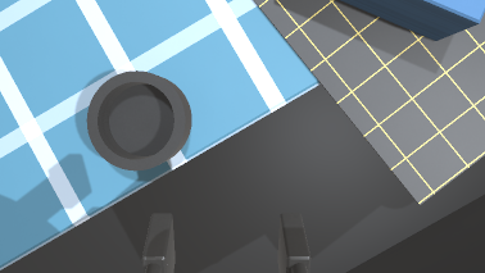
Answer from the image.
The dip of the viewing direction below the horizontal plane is 86°.
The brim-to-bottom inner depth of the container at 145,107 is 1.5 centimetres.
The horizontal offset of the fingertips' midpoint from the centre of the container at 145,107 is 5.3 centimetres.
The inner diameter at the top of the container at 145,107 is 3.3 centimetres.
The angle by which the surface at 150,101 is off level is 0°.
